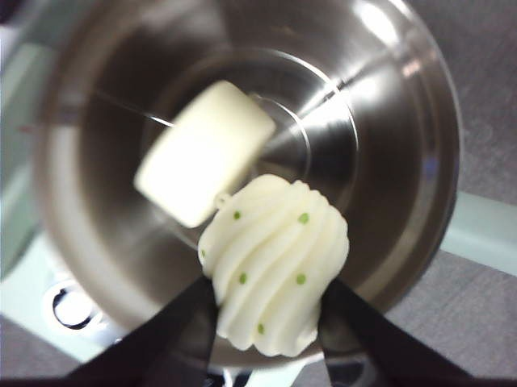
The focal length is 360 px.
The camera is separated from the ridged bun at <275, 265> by 10.0 cm.
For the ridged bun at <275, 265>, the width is 4.0 cm.
